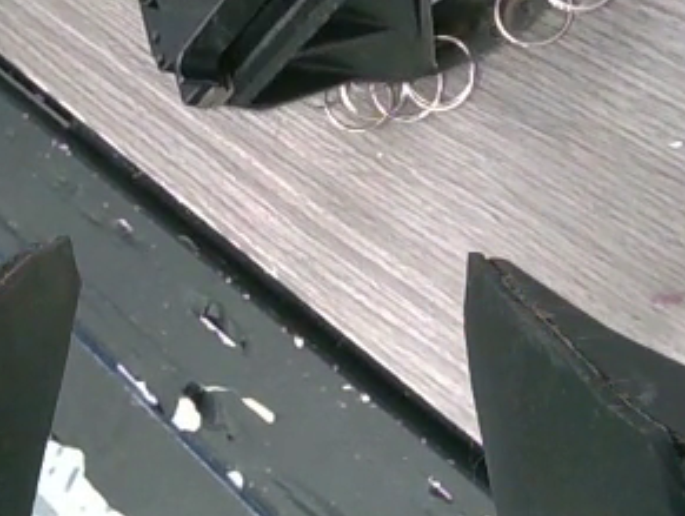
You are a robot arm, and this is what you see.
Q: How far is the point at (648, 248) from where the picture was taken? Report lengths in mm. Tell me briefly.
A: The camera depth at the point at (648, 248) is 264 mm.
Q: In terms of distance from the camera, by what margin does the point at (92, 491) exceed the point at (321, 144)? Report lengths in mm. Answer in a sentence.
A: Relative to the camera, the point at (92, 491) is deeper than the point at (321, 144) by 52 mm.
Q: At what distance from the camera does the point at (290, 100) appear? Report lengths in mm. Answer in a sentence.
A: From the viewpoint of this photo, the point at (290, 100) is 252 mm away.
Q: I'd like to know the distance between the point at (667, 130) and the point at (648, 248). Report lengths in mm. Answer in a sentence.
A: The real-world distance between the point at (667, 130) and the point at (648, 248) is approximately 33 mm.
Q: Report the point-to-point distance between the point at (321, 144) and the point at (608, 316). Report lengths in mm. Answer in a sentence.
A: In the real scene, the point at (321, 144) and the point at (608, 316) are separated by 110 mm, point to point.
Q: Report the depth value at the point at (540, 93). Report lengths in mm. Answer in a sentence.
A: The point at (540, 93) lies at roughly 278 mm from the camera.
